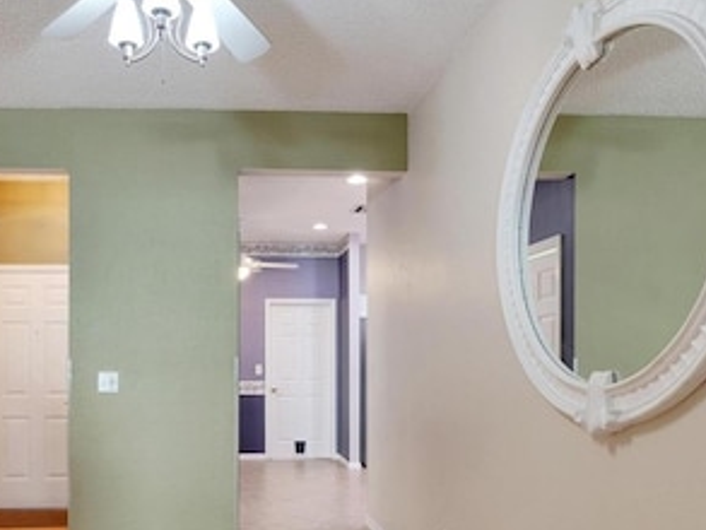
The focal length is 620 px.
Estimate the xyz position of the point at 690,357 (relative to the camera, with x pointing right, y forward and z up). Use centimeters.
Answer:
(78, 162, -24)

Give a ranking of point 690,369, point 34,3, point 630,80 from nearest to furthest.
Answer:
point 690,369 → point 630,80 → point 34,3

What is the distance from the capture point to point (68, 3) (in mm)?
2633

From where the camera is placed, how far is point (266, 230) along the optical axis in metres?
6.96

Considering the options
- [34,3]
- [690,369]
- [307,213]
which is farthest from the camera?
[307,213]

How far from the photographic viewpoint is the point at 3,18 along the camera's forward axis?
8.73ft

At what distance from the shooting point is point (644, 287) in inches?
74.3

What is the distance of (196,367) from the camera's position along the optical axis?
11.7 feet

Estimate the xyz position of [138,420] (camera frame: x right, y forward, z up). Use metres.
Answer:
(-1.28, 3.44, -0.92)

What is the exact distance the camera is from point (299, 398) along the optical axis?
26.4ft

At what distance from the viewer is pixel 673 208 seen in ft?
5.90

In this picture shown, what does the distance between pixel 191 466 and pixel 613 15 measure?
289 cm

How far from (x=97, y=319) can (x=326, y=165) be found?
166 centimetres

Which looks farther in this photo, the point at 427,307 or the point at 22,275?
the point at 22,275

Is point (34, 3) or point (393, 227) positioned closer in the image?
point (34, 3)

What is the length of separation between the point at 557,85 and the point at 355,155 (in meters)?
1.81

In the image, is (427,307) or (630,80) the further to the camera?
(427,307)

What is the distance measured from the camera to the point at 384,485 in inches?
165

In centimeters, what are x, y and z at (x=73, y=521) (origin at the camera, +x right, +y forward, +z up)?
(-163, 324, -149)

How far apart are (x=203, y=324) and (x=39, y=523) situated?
226cm

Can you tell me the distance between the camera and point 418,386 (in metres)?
3.57

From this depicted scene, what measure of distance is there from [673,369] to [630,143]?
69 centimetres

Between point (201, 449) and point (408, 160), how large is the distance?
84.4 inches
